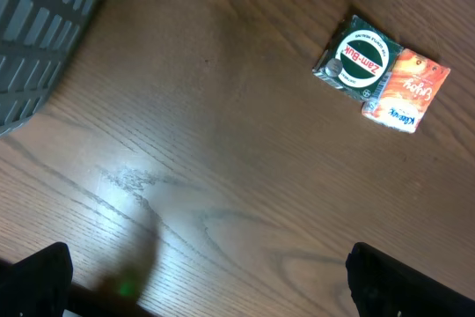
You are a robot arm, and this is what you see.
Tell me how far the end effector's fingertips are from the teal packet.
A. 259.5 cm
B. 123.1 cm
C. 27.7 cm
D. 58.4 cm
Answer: C
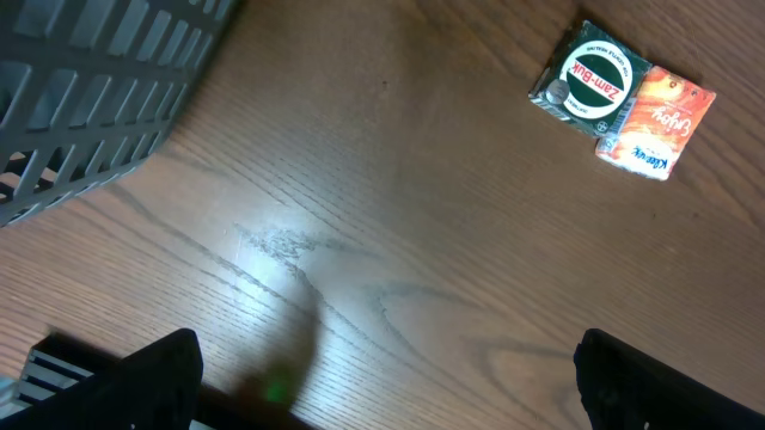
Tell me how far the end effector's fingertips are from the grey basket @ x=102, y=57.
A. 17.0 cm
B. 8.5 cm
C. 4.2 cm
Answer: A
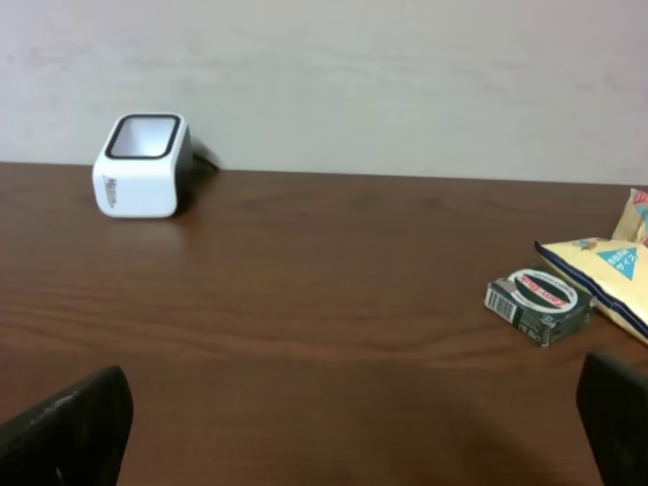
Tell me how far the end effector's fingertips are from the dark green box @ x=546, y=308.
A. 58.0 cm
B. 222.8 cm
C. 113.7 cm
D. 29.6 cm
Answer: D
